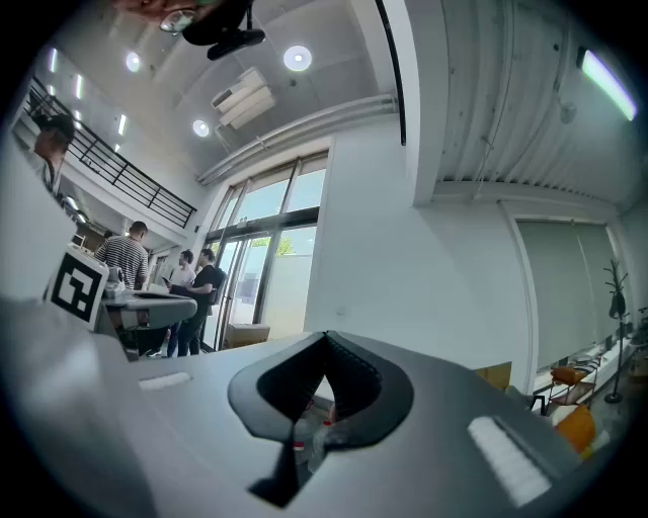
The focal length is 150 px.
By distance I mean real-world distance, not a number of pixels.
<question>Length of the straight line joining pixel (245,176) and pixel (288,152)?</question>
<answer>about 1.66 meters</answer>
<question>Camera-to-pixel (265,138) range?</question>
<answer>about 2.97 meters</answer>
<question>how about pixel (216,333), is it farther than 1 meter from the camera
Answer yes or no.</question>
<answer>yes</answer>
<question>Which of these is closer to the viewer: pixel (288,152) or pixel (424,131)?</question>
<answer>pixel (424,131)</answer>
<question>which is nearer, pixel (399,222) or pixel (245,176)</question>
<answer>pixel (399,222)</answer>
<question>What distance is pixel (346,324) from the camera at?</question>
<answer>about 1.34 meters</answer>
<question>Distance from pixel (265,138) to pixel (216,333)?</question>
<answer>about 4.37 meters</answer>
<question>How far would I have to move to get from pixel (399,222) to pixel (346,324) in a straight line?</question>
<answer>about 1.17 meters</answer>
